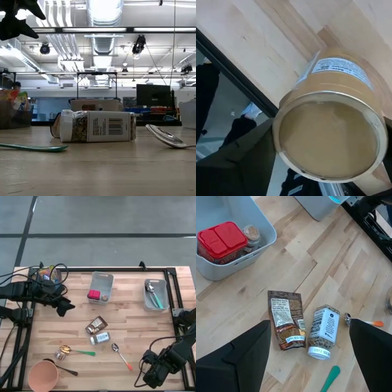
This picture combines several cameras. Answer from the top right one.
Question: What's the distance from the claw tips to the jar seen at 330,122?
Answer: 2.1 centimeters

